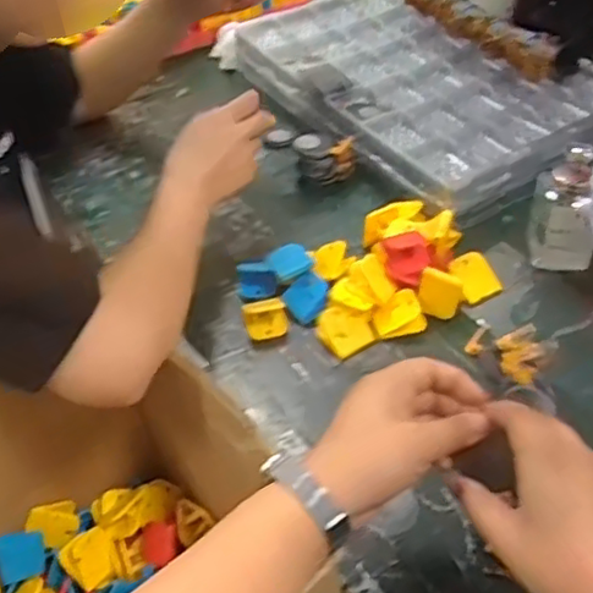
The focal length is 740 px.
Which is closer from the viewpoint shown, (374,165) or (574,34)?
(374,165)

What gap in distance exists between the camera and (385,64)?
91.0 cm

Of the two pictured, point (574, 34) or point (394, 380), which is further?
point (574, 34)

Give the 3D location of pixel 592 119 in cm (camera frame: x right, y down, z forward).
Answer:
(33.1, -19.8, 81.6)

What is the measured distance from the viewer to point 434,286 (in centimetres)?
65.0

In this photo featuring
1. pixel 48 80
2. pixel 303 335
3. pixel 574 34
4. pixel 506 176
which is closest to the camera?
pixel 303 335

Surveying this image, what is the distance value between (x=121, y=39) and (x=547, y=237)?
1.703ft

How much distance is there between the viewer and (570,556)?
37.5 centimetres

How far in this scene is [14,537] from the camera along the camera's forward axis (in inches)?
26.09

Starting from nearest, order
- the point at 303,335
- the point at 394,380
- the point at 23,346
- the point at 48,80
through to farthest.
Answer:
the point at 394,380, the point at 23,346, the point at 303,335, the point at 48,80

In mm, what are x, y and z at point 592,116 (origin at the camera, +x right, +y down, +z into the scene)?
(330, -200, 813)

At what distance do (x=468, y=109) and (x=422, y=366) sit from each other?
482mm

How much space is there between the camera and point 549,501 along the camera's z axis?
0.39 meters

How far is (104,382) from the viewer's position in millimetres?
519

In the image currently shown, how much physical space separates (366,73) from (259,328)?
40.7 cm

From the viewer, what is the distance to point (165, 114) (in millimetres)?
954

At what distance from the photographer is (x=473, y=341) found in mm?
638

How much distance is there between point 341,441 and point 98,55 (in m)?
0.62

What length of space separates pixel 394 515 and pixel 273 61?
1.916 feet

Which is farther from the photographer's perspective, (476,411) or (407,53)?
(407,53)

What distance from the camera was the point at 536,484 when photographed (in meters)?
0.39

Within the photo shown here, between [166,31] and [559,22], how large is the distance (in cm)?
57.3

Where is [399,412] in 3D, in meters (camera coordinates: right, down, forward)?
(0.060, 0.068, 0.440)
